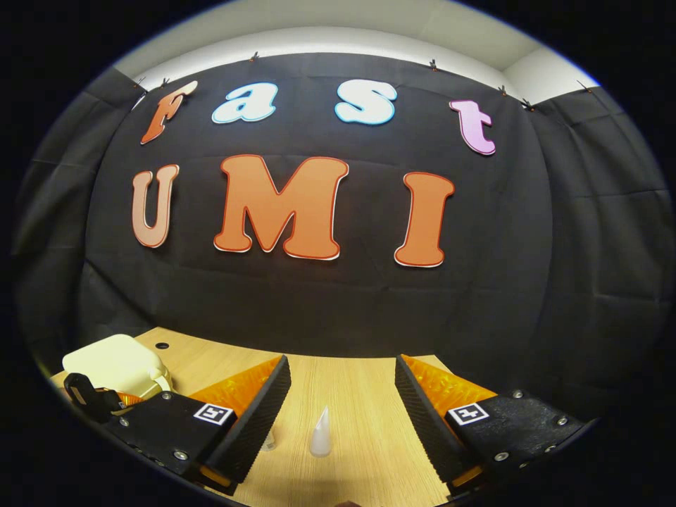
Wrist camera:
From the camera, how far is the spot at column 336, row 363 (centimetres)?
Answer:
about 64.5 centimetres
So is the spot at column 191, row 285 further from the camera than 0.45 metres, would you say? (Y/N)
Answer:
Y
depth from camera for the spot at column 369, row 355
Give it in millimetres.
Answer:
about 687 millimetres
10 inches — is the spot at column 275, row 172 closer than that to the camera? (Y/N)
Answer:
N
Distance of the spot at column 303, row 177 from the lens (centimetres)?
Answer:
about 57.8 centimetres
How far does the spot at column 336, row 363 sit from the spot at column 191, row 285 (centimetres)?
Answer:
about 55.1 centimetres
